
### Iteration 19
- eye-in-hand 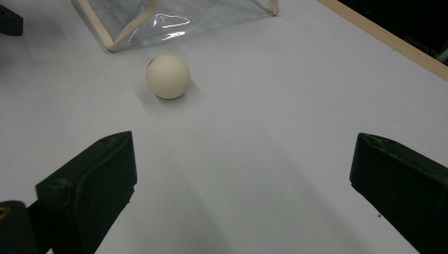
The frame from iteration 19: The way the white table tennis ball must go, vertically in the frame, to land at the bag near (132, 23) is up.

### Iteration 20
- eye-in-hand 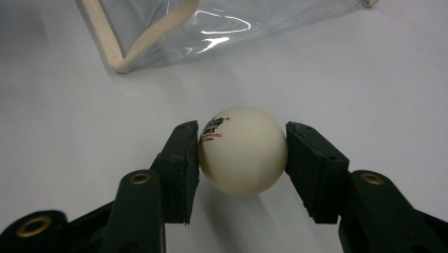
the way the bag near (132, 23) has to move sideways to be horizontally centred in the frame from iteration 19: right.
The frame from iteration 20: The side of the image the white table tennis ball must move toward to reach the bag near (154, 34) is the left.
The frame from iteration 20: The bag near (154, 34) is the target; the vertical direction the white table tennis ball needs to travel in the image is up.
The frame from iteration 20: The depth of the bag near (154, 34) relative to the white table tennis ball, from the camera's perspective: farther.
